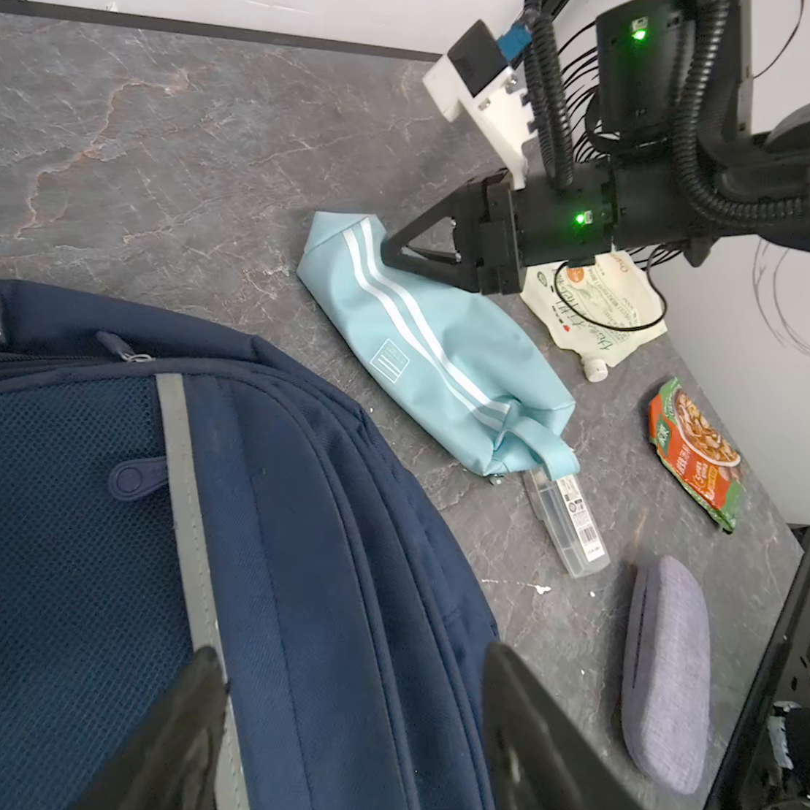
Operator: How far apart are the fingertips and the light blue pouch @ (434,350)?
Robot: 11.5 inches.
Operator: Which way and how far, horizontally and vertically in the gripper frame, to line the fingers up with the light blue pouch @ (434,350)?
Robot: Right 2.5 inches / down 2.2 inches.
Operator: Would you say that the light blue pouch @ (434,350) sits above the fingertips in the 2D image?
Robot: Yes.
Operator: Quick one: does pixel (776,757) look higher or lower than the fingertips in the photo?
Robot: Lower.
